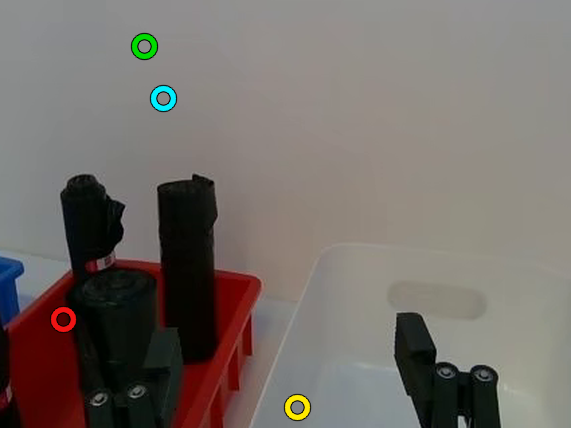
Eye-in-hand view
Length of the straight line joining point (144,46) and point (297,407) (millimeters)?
~363 mm

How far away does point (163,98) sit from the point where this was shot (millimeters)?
~532 mm

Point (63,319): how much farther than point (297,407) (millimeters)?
~83 mm

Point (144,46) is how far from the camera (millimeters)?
~515 mm

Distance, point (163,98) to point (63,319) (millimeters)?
~231 mm

